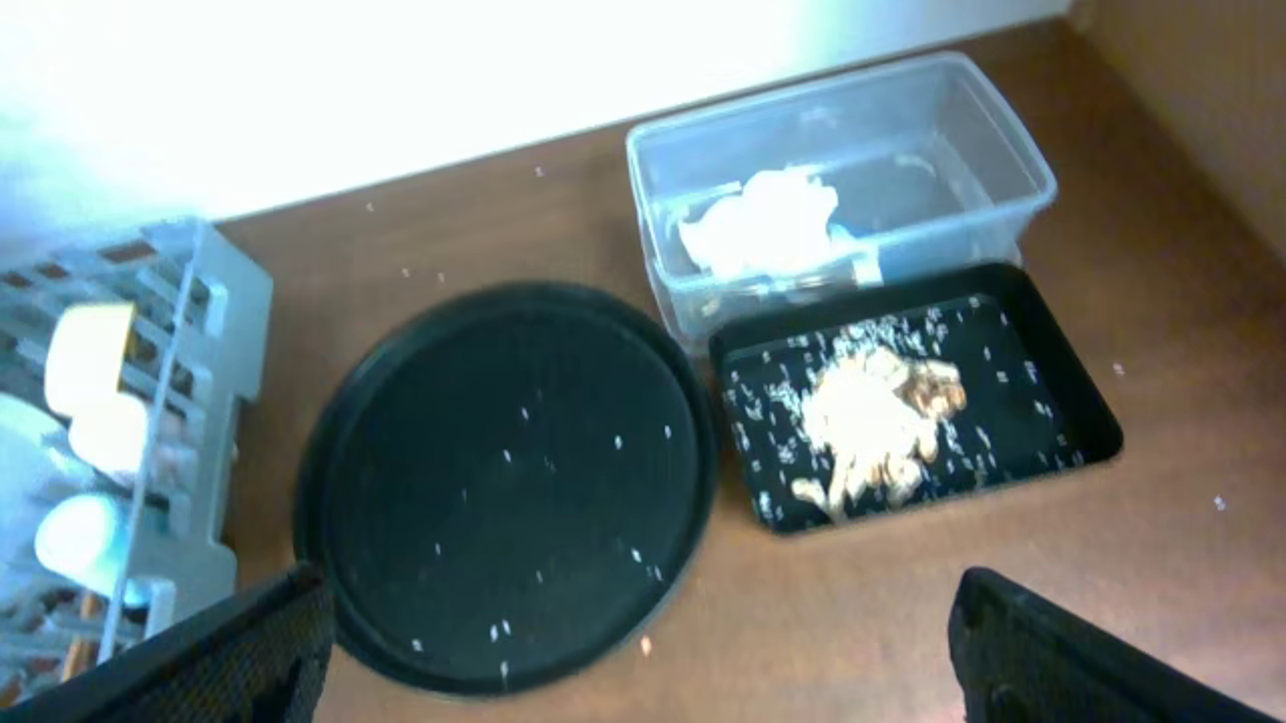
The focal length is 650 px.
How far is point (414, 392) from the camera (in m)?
0.610
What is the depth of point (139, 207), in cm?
74.8
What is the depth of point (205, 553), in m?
0.526
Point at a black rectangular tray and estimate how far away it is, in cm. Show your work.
Pixel: (1033, 428)
Edge pixels: (734, 436), (1074, 354)
Size in the image = √((1074 - 734)² + (436 - 354)²) = 350 px
True size ≈ 27.2 cm
Depth = focal length · true size / size in the image = 650 · 27.2 / 350 = 50.5 cm
